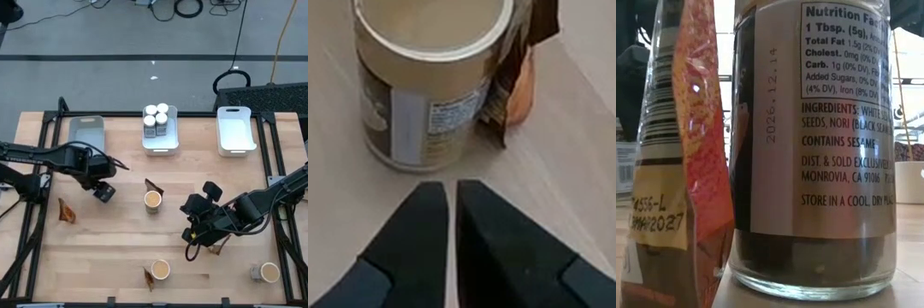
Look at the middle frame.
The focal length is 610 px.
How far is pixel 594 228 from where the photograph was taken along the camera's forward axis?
0.30 m

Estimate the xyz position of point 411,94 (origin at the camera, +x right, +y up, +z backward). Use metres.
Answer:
(-0.019, 0.023, -0.225)

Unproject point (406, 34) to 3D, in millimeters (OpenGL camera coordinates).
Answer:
(-20, 42, -209)

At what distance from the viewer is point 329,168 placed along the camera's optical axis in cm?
29.9

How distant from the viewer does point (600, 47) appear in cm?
34.7

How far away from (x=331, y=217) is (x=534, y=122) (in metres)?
0.12

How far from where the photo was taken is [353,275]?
0.07 meters

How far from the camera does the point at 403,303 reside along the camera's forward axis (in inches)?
2.51

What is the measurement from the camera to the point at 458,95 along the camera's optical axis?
23.0cm

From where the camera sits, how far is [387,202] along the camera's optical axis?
0.30 m

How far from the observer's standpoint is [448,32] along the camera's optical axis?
21.2cm

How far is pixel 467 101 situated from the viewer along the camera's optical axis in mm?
240

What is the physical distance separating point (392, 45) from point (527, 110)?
0.12 m

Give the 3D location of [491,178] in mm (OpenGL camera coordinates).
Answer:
(14, -12, -308)
